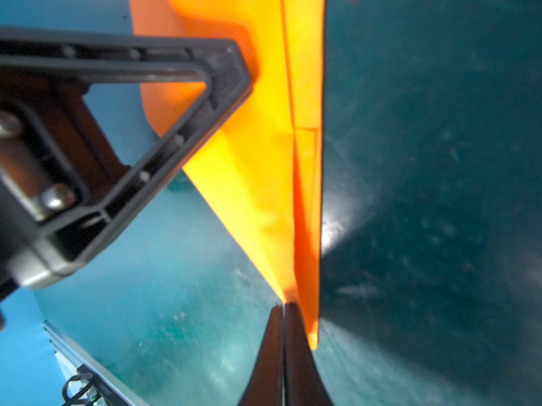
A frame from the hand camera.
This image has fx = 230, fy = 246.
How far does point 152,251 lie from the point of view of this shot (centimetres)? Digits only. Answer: 16.5
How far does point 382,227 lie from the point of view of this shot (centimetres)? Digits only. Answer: 7.4
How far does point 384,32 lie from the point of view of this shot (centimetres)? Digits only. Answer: 5.7
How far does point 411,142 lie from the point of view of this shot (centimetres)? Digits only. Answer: 6.2
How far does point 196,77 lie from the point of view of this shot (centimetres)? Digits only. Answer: 7.3
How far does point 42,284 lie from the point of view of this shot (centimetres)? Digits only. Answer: 6.8
